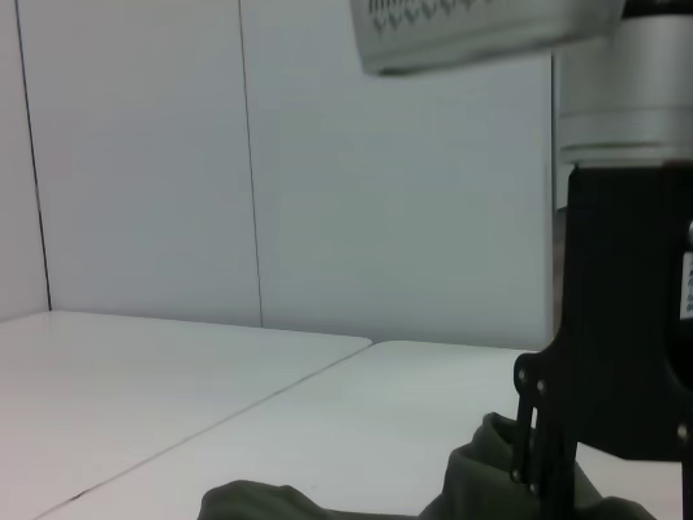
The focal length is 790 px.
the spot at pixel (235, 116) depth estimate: 105.5 cm.
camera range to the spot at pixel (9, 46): 117.4 cm.
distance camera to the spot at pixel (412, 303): 98.5 cm.
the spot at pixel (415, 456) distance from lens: 60.2 cm.
